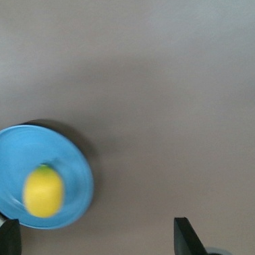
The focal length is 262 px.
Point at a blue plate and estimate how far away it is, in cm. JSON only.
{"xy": [3, 163], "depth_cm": 46.7}
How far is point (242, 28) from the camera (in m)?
0.354
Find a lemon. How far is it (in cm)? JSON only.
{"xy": [44, 191], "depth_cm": 41.7}
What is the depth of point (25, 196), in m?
0.421
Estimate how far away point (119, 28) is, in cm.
37.7
